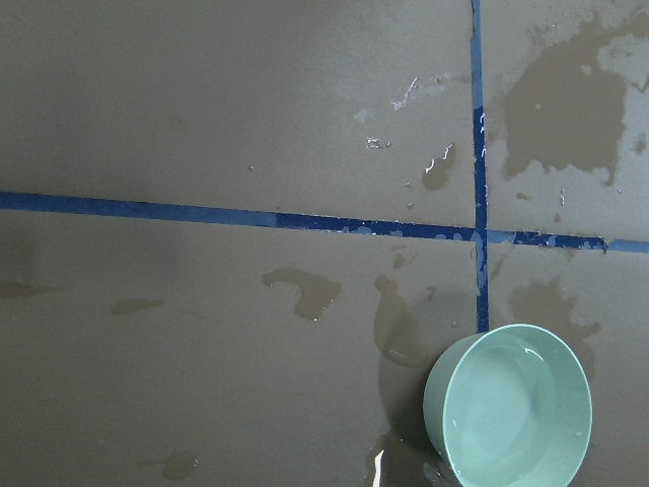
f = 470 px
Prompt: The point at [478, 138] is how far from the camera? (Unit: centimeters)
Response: 36.8

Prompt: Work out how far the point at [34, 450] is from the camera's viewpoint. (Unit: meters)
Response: 0.257

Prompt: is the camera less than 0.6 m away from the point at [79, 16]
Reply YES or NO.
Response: YES

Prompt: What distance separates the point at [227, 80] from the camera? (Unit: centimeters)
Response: 30.9

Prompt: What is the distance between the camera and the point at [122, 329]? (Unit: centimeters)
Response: 27.6

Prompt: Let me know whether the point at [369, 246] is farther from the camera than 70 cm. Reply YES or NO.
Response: NO

